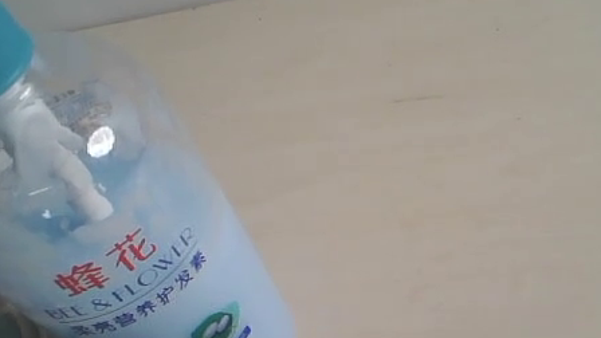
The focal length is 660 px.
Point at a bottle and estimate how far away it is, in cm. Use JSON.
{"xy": [52, 173], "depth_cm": 19.1}
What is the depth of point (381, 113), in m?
0.416
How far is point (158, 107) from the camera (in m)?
0.218
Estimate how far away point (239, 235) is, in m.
0.272
